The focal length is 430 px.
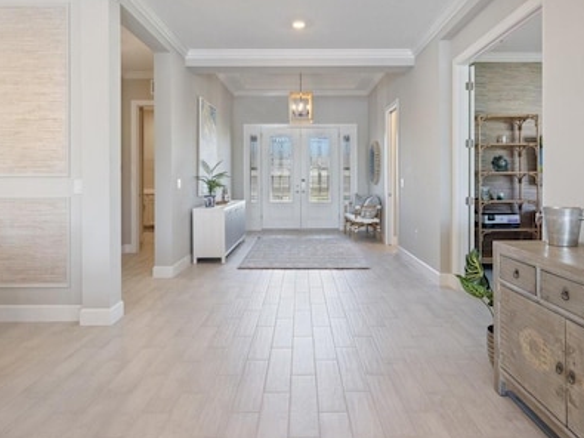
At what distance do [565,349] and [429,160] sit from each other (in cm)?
346

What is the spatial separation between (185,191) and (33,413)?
12.1ft

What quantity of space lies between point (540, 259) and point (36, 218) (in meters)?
3.54

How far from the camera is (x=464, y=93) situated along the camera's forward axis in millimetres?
4428

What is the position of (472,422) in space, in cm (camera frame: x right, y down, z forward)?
(86, 96, 214)

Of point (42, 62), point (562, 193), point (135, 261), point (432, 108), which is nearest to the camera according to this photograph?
point (562, 193)

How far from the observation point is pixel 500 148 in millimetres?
5946

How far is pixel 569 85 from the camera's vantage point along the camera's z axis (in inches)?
90.9

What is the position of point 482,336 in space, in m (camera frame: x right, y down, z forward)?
(1.40, 0.84, 3.22)

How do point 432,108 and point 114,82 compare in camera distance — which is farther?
point 432,108

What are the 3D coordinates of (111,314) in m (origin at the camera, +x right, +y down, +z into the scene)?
(-1.44, 0.75, 3.56)

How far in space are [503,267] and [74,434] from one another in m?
2.23

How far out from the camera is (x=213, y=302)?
13.7 feet

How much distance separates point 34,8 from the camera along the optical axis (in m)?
3.37

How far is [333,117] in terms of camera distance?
911 centimetres

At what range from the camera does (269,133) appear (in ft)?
30.1

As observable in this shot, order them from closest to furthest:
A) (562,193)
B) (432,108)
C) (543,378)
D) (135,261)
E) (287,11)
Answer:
1. (543,378)
2. (562,193)
3. (287,11)
4. (432,108)
5. (135,261)

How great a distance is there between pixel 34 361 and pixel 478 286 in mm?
2799

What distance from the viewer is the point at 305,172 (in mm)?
9207

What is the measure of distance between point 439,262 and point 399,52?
2690mm

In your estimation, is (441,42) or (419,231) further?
(419,231)

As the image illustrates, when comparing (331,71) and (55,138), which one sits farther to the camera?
(331,71)

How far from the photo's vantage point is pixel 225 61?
546cm
